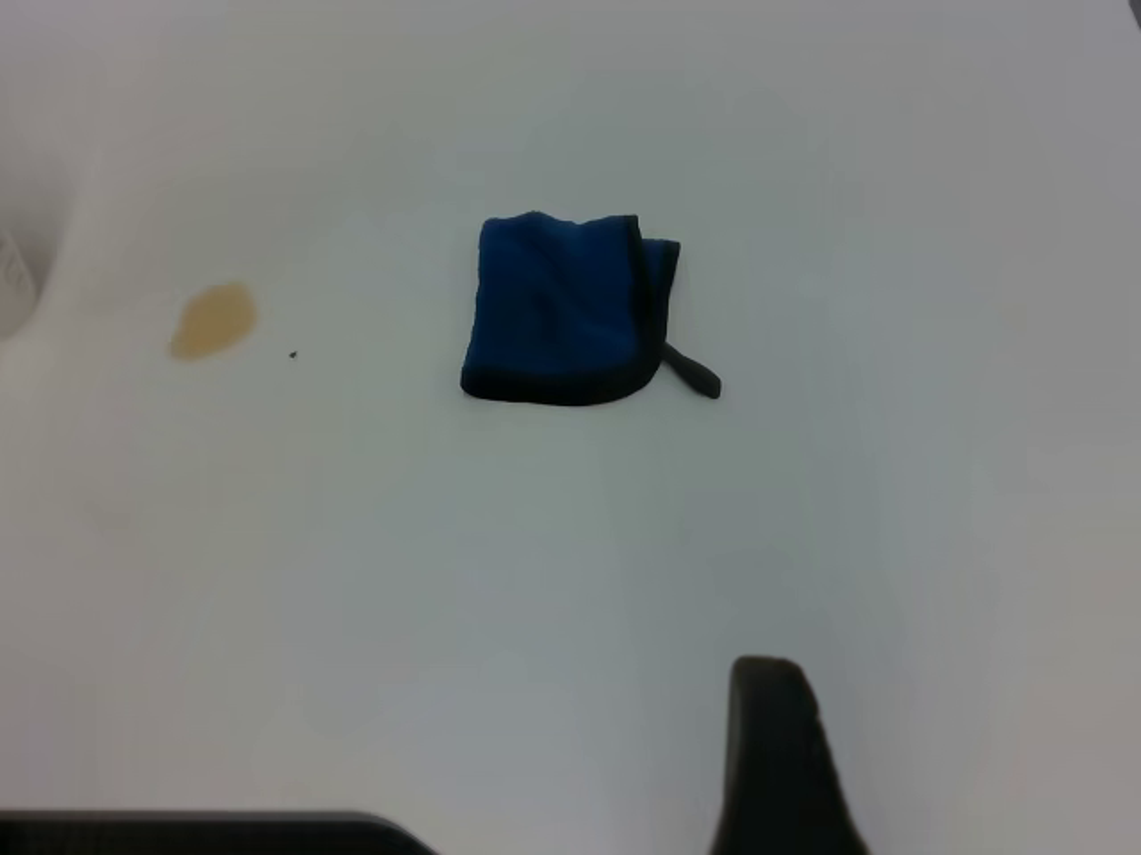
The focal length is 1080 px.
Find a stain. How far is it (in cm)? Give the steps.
Pixel: (220, 316)
Edge pixels: (170, 342), (251, 301)
Size in the image = √((251 - 170)² + (342 - 301)²) = 91 px
Actual size ≈ 5.0 cm
Distance from the camera = focal length × actual size / size in the image = 1080 × 5.0 / 91 = 59.3 cm
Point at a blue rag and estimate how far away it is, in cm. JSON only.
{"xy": [573, 301], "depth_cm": 59.1}
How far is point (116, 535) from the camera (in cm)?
54.2
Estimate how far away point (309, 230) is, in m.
0.648
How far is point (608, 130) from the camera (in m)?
0.681
